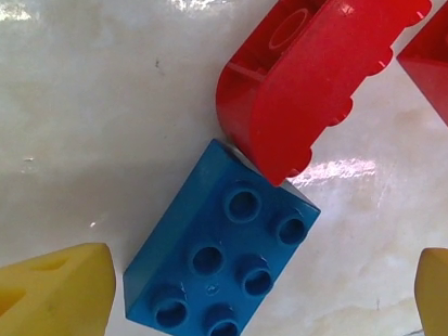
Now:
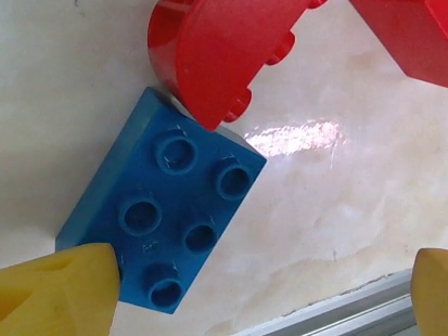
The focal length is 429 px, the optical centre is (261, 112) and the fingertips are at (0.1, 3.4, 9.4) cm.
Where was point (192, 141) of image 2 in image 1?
[256, 193]
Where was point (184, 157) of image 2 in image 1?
[249, 207]
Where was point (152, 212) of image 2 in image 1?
[217, 257]
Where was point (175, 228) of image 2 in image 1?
[236, 272]
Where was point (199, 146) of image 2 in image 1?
[262, 198]
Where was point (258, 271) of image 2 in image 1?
[304, 315]
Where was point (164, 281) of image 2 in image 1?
[223, 321]
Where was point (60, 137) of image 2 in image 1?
[134, 182]
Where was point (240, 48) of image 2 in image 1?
[306, 112]
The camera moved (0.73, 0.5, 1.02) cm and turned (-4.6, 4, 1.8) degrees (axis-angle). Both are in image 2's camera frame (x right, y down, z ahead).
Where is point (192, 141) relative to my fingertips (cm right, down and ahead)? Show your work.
Match in image 1: (256, 193)
Lens distortion: small
Corrected for the turn = (256, 193) rotated by (4.6, -4, -1.8) degrees = (228, 159)
Shift in x = 228 − 192 = 36 px
Pixels from centre = 228 − 261 = -33 px
Depth = (focal length × move right − pixels from centre × move ahead) / shift = (429 × 0.73 − (-33) × 1.02) / 36 = (313.17 − (-33.66)) / 36 = 346.83 / 36 = 9.6 cm
Right of the camera = (x − centre x) × depth / focal length = (192 − 261) × 9.6 / 429 = -1.5 cm
Down from the camera = (y − centre y) × depth / focal length = (141 − 112) × 9.6 / 429 = 0.6 cm
From the fingertips = (right, down, depth) − fingertips = (-1.5, 0.6, 9.6) − (0.1, 3.4, 9.4) = (-1.6, -2.8, 0.2) cm
Between the fingers? no
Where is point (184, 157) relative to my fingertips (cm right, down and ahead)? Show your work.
Match in image 1: (249, 207)
Lens distortion: small
Corrected for the turn = (249, 207) rotated by (4.6, -4, -1.8) degrees = (222, 173)
Shift in x = 222 − 184 = 38 px
Pixels from centre = 222 − 261 = -39 px
Depth = (focal length × move right − pixels from centre × move ahead) / shift = (429 × 0.73 − (-39) × 1.02) / 38 = (313.17 − (-39.78)) / 38 = 352.95 / 38 = 9.3 cm
Right of the camera = (x − centre x) × depth / focal length = (184 − 261) × 9.3 / 429 = -1.7 cm
Down from the camera = (y − centre y) × depth / focal length = (157 − 112) × 9.3 / 429 = 1.0 cm
From the fingertips = (right, down, depth) − fingertips = (-1.7, 1.0, 9.3) − (0.1, 3.4, 9.4) = (-1.8, -2.4, -0.1) cm
Between the fingers? no
